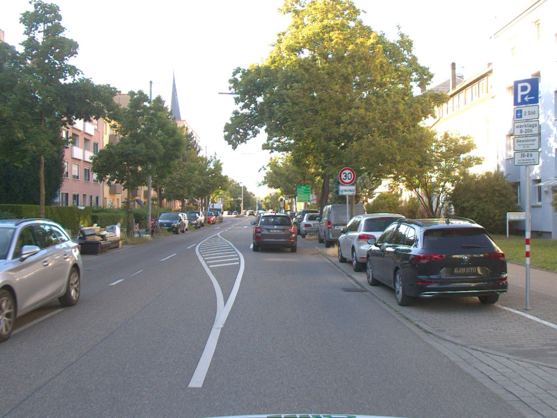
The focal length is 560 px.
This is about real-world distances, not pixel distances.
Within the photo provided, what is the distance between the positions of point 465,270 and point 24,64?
48.1ft

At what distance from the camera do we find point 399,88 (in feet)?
91.0

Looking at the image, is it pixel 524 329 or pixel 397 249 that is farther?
pixel 397 249

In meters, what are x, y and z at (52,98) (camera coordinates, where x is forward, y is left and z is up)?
(16.58, 6.65, 3.11)

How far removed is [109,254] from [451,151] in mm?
21016

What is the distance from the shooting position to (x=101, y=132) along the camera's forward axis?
62.8 metres

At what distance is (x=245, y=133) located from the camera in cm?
2924

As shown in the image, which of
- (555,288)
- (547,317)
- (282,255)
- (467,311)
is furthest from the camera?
(282,255)

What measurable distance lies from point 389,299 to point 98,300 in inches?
208

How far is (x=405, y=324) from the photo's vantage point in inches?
317

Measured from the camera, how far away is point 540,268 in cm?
1516

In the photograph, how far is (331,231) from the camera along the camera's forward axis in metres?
24.4

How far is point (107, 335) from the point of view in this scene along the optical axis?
7.02 meters

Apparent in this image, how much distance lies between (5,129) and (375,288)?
497 inches

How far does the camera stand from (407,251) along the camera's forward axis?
953 cm

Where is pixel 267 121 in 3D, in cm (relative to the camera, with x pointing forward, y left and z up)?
(2616, 49, 387)

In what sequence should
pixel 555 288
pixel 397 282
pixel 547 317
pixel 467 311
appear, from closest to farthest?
pixel 547 317
pixel 467 311
pixel 397 282
pixel 555 288

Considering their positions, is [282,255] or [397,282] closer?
[397,282]

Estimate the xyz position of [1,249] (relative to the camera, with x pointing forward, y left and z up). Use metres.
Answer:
(9.15, 4.49, -0.62)

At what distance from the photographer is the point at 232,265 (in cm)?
1596

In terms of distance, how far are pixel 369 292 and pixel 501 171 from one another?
23528 mm

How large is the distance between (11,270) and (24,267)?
0.25m
